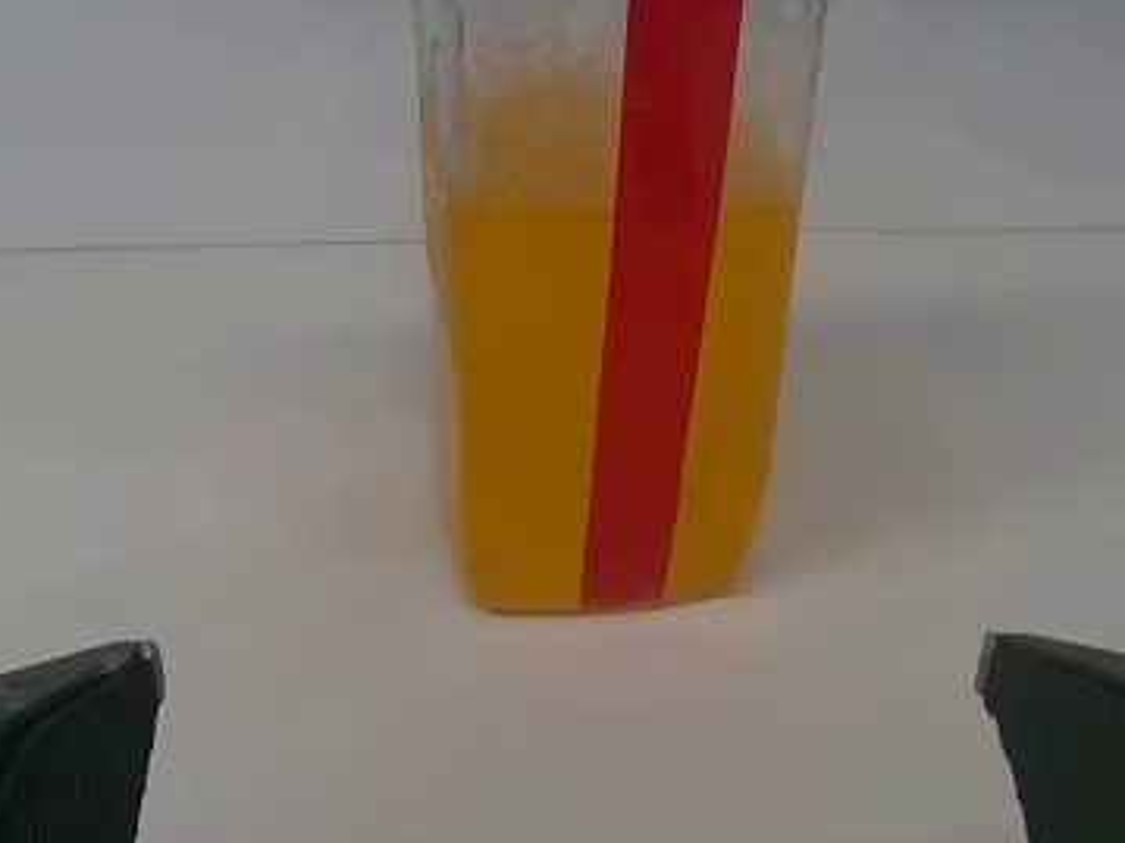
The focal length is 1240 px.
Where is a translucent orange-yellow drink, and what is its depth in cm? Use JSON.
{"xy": [540, 355], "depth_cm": 15.4}
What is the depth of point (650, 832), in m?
0.14
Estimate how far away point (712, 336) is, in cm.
15.6
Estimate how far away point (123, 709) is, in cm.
9.3
